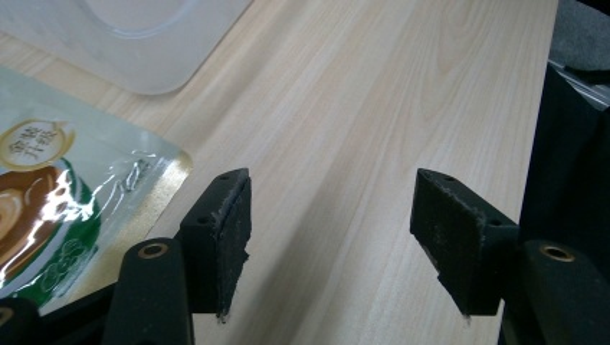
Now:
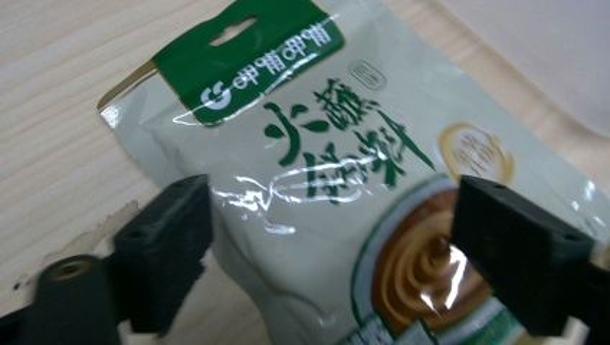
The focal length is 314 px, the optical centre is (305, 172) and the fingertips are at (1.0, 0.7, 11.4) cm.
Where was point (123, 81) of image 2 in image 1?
out of view
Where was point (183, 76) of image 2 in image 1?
out of view
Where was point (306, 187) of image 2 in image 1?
out of view
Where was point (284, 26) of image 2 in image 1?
out of view
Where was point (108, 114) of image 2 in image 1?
out of view
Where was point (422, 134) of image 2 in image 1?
out of view
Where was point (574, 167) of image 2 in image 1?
[136, 124]
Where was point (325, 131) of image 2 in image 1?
out of view
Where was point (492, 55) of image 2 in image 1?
[64, 62]
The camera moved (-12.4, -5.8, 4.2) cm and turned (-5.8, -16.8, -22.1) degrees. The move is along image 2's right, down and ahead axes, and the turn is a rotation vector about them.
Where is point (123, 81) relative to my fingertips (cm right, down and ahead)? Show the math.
Same point in image 1: out of view, so can't triangulate
Estimated depth ≈ 13.4 cm
Right of the camera ≈ -7.9 cm
Down from the camera ≈ -4.0 cm
Offset = (right, down, depth) - fingertips = (-7.9, -4.0, 13.4) - (1.0, 0.7, 11.4) = (-8.9, -4.7, 2.0) cm
If I closed now, would that point be between the fingertips? no
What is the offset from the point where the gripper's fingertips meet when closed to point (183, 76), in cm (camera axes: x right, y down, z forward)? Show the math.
Same point in image 1: out of view, so can't triangulate
Estimated depth ≈ 12.9 cm
Right of the camera = (x - centre x) * depth / focal length = (183 - 305) * 12.9 / 314 = -5.0 cm
Down from the camera = (y - centre y) * depth / focal length = (76 - 172) * 12.9 / 314 = -3.9 cm
Offset = (right, down, depth) - fingertips = (-5.0, -3.9, 12.9) - (1.0, 0.7, 11.4) = (-6.0, -4.6, 1.5) cm
If I closed now, would that point be between the fingertips? no
